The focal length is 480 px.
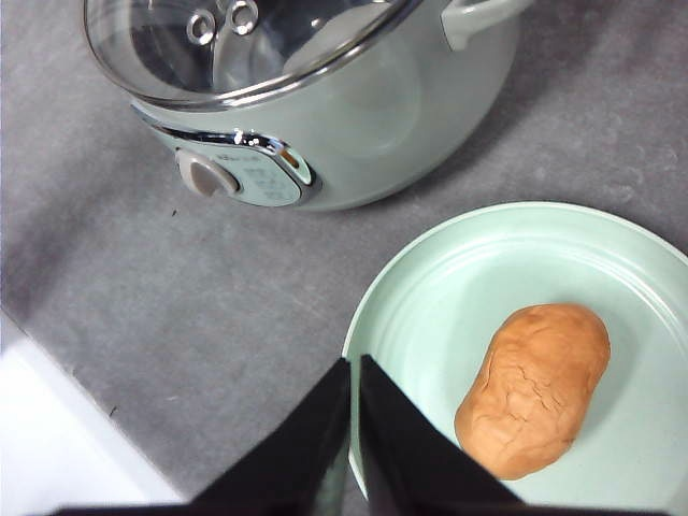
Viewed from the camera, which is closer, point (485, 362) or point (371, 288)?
point (485, 362)

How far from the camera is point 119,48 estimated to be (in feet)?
0.930

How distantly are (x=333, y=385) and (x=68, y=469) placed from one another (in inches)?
13.58

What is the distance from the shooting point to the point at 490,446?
0.215 meters

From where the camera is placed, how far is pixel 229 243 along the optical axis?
37.3 cm

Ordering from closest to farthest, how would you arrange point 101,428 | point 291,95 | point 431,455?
1. point 431,455
2. point 291,95
3. point 101,428

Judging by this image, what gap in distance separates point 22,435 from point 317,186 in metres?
0.315

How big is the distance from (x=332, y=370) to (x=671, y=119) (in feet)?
0.919

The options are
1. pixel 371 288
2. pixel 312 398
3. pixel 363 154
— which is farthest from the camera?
pixel 371 288

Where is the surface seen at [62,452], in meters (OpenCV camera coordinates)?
(-0.215, 0.145, 0.361)

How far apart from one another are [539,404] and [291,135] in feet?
0.556

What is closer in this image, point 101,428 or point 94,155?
point 101,428

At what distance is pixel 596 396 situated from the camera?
0.253m

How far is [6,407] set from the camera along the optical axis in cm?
39.6

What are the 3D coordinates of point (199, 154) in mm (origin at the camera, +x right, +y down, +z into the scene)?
(-84, -56, 267)

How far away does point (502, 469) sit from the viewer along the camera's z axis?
0.700 feet

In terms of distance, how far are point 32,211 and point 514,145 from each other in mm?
439

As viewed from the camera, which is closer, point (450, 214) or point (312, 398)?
point (312, 398)

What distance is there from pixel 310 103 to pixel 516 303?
160mm

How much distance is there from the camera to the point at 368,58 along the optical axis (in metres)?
0.214

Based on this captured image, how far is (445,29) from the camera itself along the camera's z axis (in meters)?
0.224

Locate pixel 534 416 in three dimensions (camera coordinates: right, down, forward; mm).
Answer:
(78, 69, 211)

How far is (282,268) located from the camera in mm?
349
